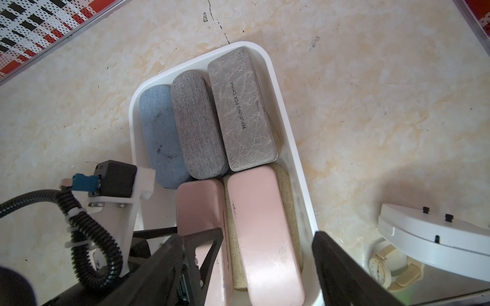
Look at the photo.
the cream wristwatch at pixel (379, 267) distance along gripper axis: 0.081 metres.
end effector line-up move for the cream wristwatch at pixel (379, 267): 0.181 metres to the right and 0.148 metres down.
